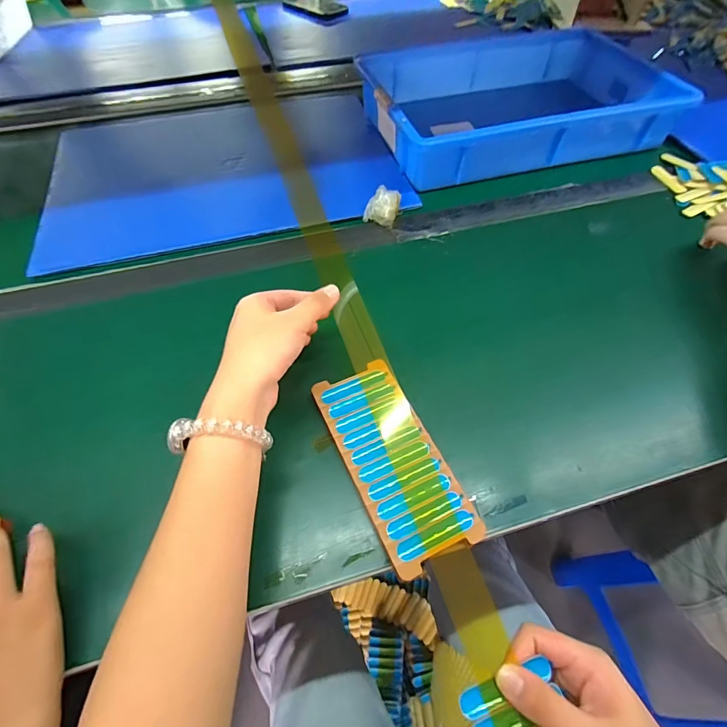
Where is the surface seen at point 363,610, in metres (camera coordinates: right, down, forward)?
(0.001, 0.509, 0.844)

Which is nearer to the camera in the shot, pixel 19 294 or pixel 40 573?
pixel 40 573

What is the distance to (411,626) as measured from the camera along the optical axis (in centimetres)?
81.3

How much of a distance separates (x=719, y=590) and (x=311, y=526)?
1.743ft

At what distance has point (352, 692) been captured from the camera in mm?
470

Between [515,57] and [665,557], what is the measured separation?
841mm

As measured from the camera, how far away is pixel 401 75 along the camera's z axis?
747mm

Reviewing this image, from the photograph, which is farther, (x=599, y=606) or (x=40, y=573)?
(x=599, y=606)

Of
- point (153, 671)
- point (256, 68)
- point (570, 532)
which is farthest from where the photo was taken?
point (570, 532)

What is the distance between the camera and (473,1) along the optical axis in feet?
3.371

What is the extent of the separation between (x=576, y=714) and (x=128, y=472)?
0.397m

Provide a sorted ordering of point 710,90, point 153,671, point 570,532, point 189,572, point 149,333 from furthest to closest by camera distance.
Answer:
point 570,532, point 710,90, point 149,333, point 189,572, point 153,671

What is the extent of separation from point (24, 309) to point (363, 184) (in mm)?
460

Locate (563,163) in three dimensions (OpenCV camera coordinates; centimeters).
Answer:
(30.1, -30.1, 61.6)

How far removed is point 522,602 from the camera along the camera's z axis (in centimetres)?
51.1

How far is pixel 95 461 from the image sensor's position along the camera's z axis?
0.392 m

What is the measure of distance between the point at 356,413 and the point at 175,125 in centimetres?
64.3

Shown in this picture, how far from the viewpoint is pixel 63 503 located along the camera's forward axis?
352 mm

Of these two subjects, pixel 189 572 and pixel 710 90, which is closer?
pixel 189 572

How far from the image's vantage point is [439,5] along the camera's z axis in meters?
1.040

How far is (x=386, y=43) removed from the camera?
0.960 meters

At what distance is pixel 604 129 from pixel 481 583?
662 millimetres

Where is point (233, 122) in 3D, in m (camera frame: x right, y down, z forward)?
(-0.228, -0.420, 0.716)
